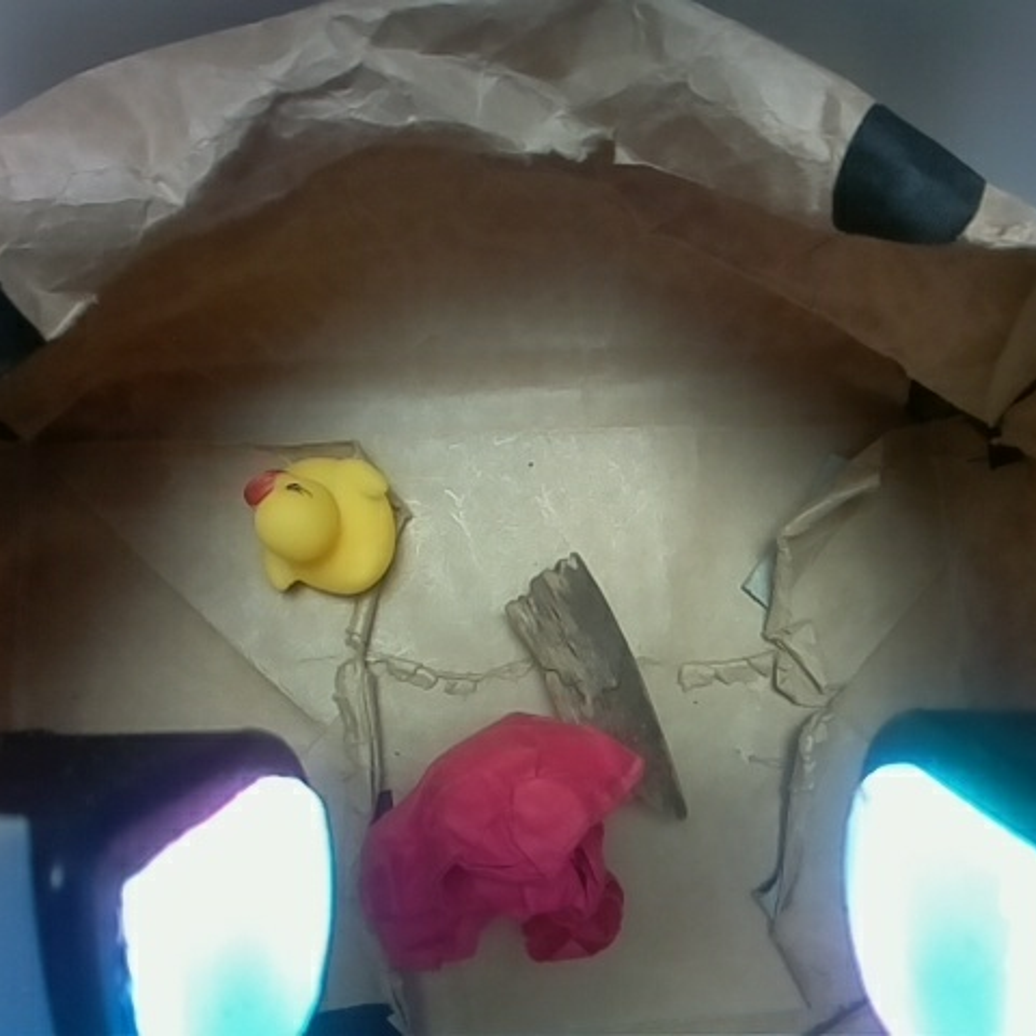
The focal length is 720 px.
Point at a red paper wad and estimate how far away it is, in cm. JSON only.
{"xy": [501, 838], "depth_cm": 13.0}
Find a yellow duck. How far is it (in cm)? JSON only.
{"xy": [326, 525], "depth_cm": 16.2}
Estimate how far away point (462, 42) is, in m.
0.104
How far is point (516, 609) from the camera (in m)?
0.175
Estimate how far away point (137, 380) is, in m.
0.175
